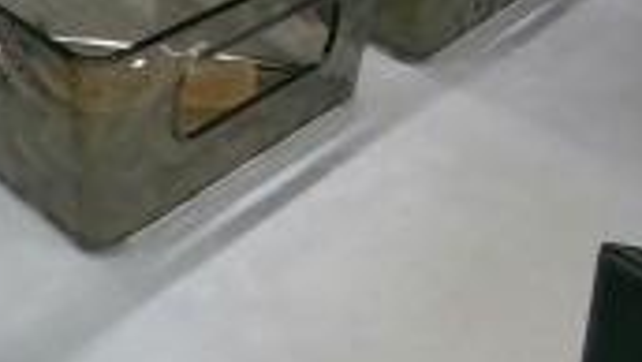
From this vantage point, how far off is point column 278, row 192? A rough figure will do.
The depth is 12 inches.
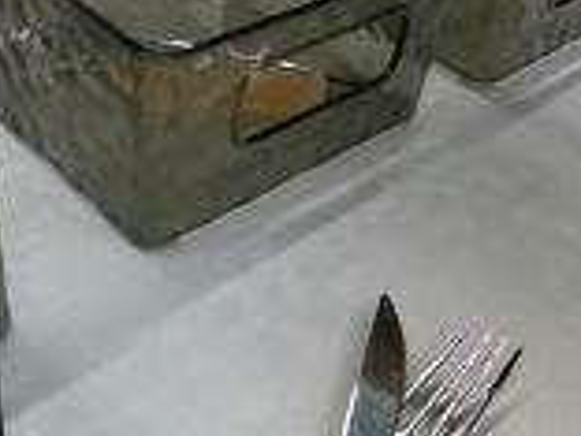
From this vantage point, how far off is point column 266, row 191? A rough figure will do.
The depth is 12 inches.
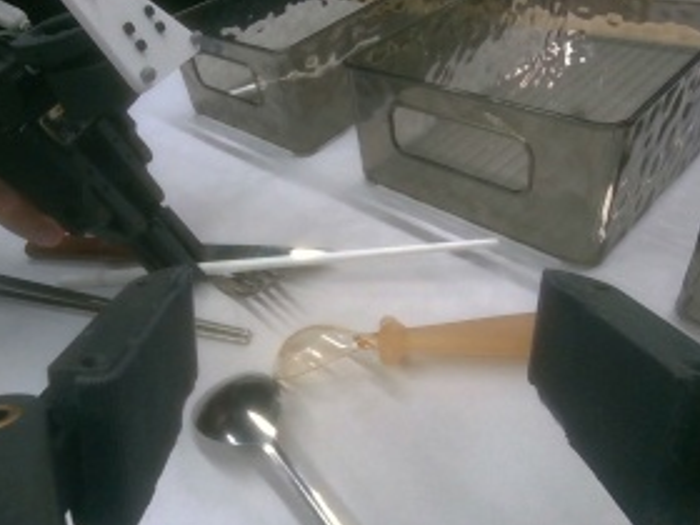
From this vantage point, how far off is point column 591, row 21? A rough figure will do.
The depth is 18 inches.
